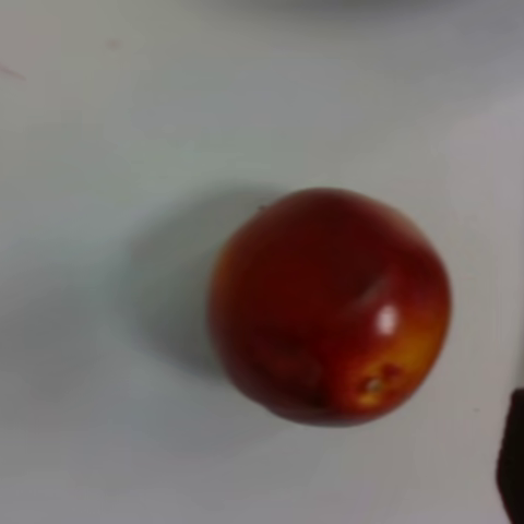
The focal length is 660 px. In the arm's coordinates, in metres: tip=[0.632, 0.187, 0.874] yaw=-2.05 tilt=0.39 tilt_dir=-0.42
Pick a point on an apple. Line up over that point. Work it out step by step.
Apple: at (330, 294)
Going straight down, the gripper lands at: (223, 374)
Gap right in the picture ≈ 0.026 m
Gap up in the picture ≈ 0.022 m
Picture right, in the arm's axes = (cos(yaw), sin(yaw)) = (cos(-2.05), sin(-2.05)) = (-0.461, -0.887)
Picture up, in the arm's axes = (-sin(yaw), cos(yaw)) = (0.887, -0.461)
Move = gap right · picture right + gap up · picture up = 0.026 · (-0.461, -0.887) + 0.022 · (0.887, -0.461) = (0.008, -0.033) m
New position = tip + move = (0.632, 0.187) + (0.008, -0.033) = (0.640, 0.154) m
Length of the move = √(0.008² + (-0.033)²) = 0.034 m
Already lined up (within 0.02 m)? 0.034 ≥ 0.02, so no
